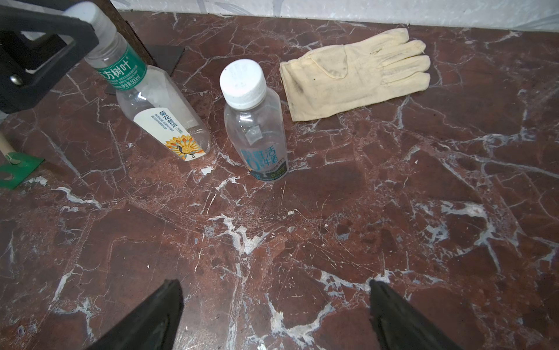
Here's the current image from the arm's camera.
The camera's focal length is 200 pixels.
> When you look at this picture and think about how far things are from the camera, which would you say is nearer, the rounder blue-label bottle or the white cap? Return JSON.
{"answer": "white cap"}
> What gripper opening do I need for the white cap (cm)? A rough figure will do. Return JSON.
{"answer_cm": 4}
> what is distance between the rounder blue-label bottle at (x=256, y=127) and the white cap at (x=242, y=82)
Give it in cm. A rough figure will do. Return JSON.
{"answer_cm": 4}
